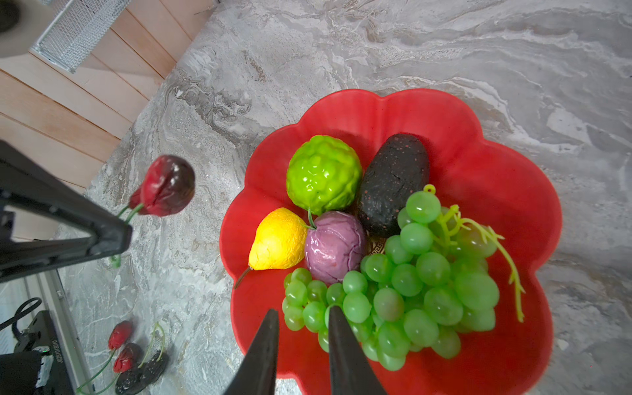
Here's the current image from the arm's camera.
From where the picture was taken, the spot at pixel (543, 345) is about 11.4 cm away.
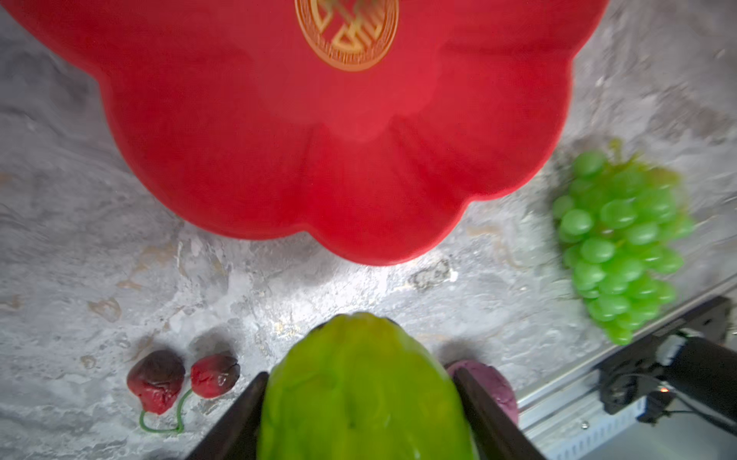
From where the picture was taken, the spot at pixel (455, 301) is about 21.4 cm away.
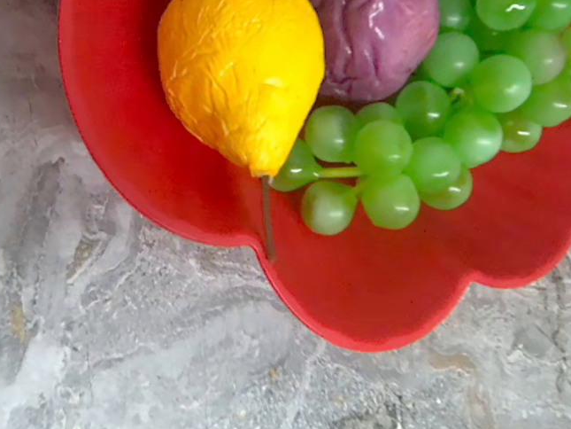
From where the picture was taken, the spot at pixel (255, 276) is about 22.9 cm away.
